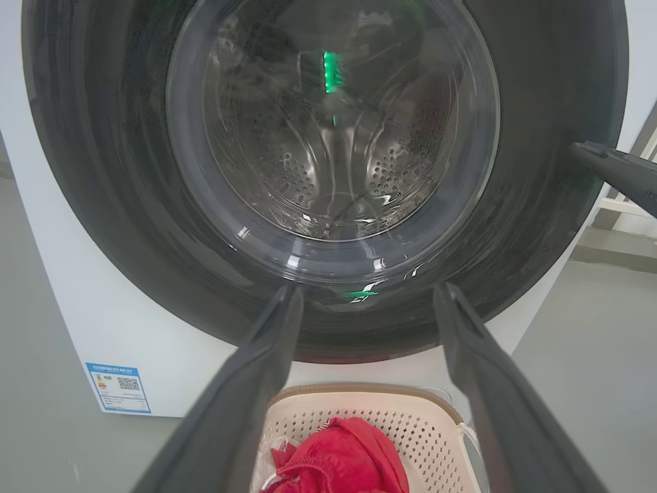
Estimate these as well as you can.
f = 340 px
pixel (639, 311) depth (m): 0.929
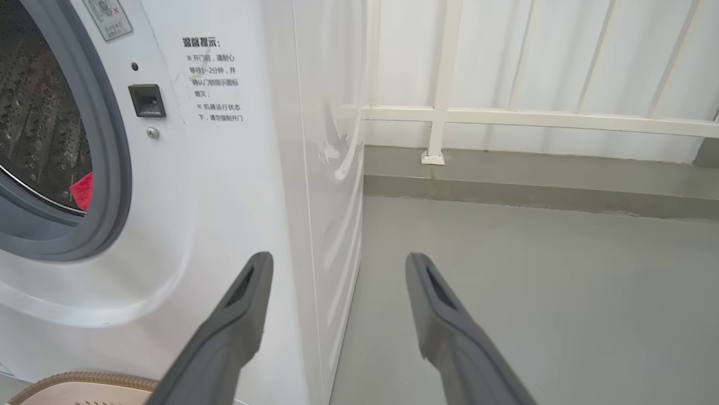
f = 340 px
pixel (91, 364) depth (m): 0.370
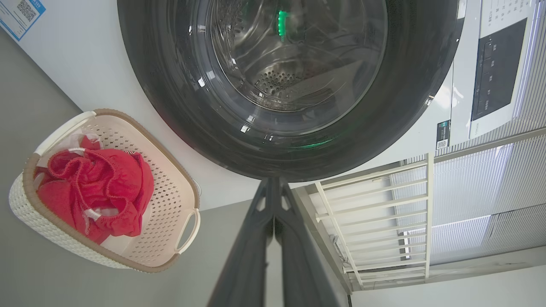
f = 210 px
pixel (241, 98) depth (m): 0.411
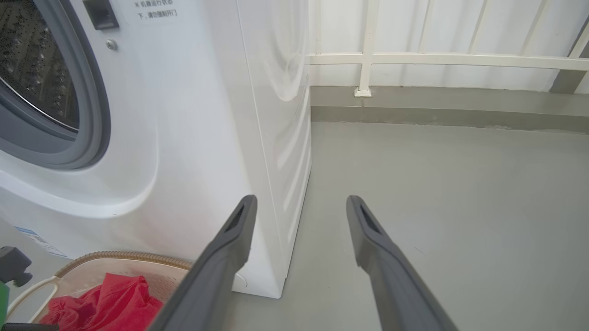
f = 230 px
pixel (407, 222) depth (m): 0.528
